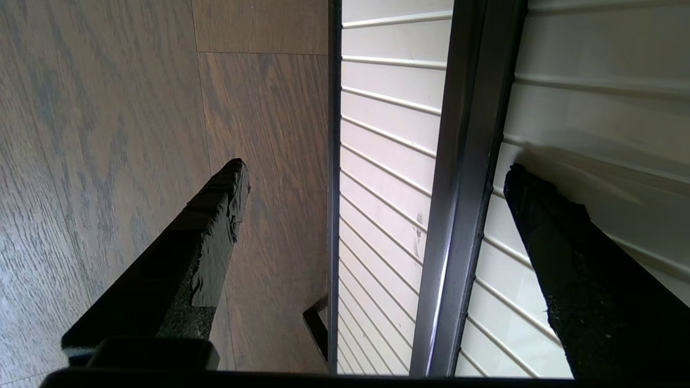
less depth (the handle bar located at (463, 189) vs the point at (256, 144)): the handle bar located at (463, 189)
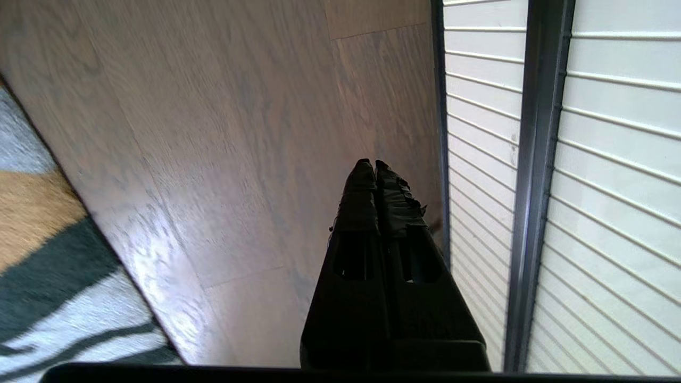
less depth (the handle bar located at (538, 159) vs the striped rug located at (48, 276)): the handle bar
